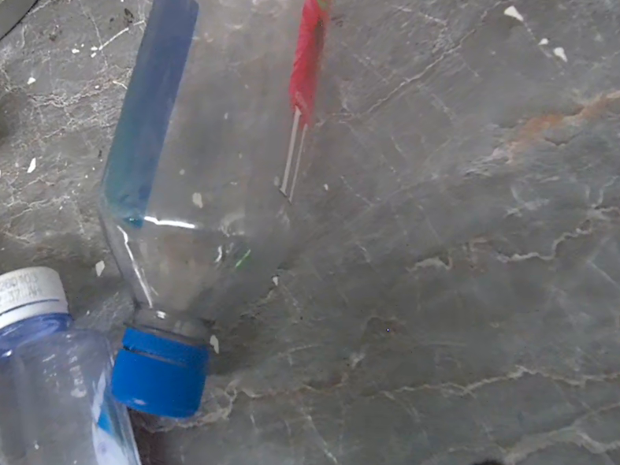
How far is the white cap at pixel x=21, y=301 from where the picture was taken in meters? Answer: 0.172
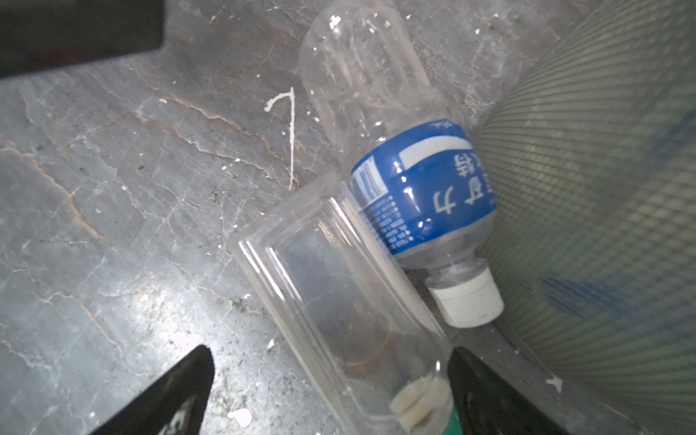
How far is the blue label at pixel x=421, y=189 from where the picture was taken in meters? Answer: 0.104
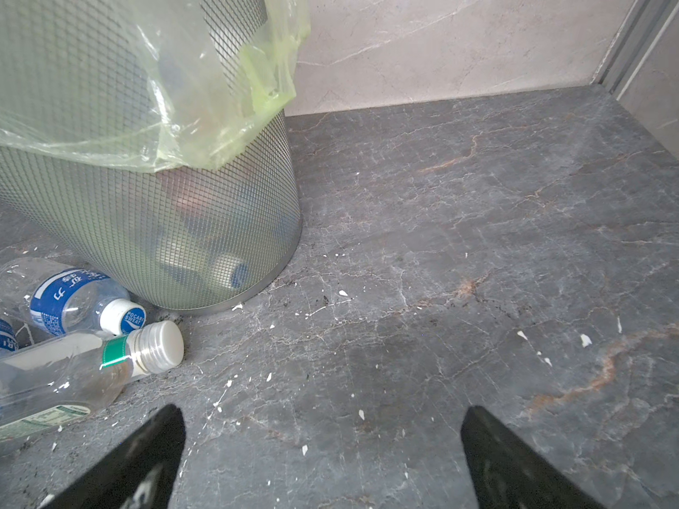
How far is the green-banded bottle at pixel x=46, y=378 from where the picture was taken in meters? Answer: 0.210
